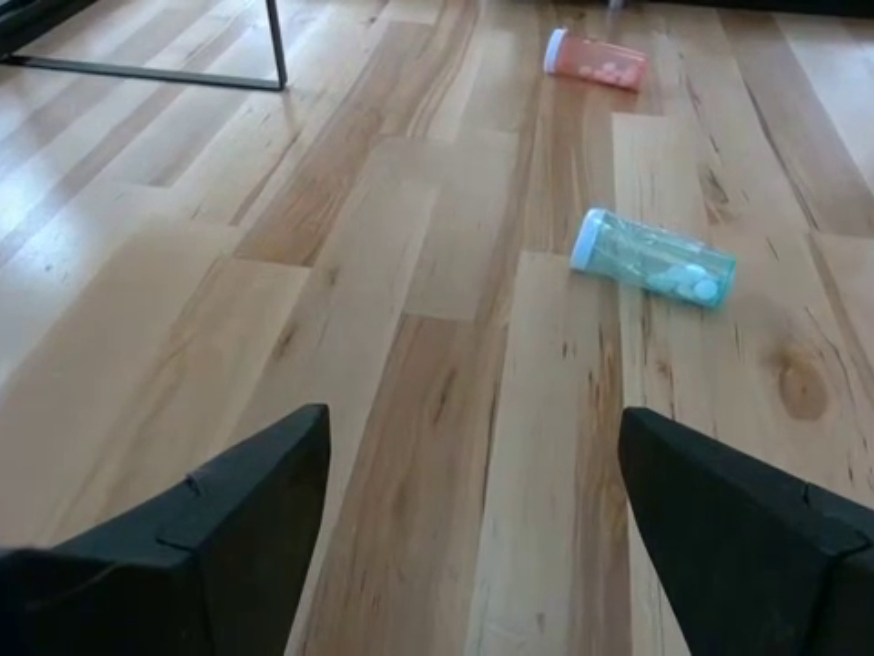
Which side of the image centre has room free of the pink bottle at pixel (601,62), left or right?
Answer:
left
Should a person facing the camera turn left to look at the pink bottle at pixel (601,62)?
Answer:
yes
